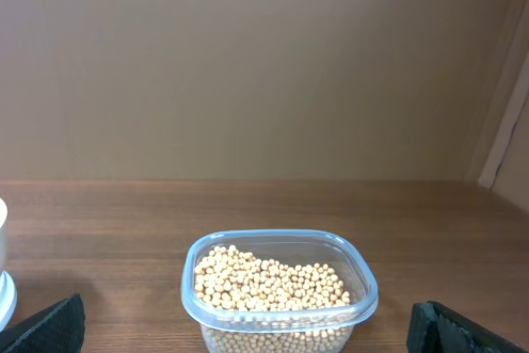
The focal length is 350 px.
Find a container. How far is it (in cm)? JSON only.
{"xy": [252, 336], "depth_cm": 26.3}
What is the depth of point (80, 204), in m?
0.529
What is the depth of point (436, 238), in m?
0.495
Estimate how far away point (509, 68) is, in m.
0.594
